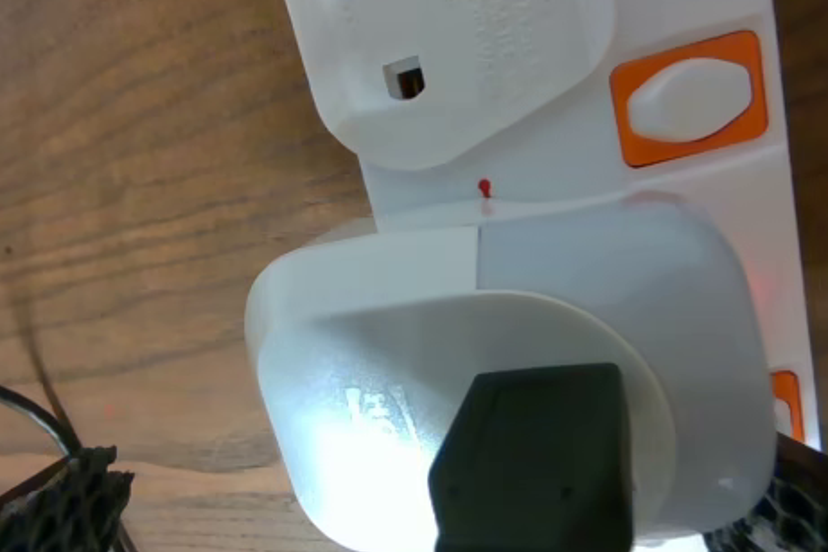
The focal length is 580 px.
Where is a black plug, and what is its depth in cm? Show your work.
Pixel: (528, 477)
Edges: (429, 484), (628, 476)
Apparent span = sqrt((628 - 429)^2 + (484 - 476)^2) = 199 px
Real span ≈ 1.6 cm
Depth = focal length * real span / apparent span = 580 * 1.6 / 199 = 4.7 cm
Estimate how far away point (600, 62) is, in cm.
8.5
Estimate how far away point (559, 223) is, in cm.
7.3
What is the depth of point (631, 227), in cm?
7.1
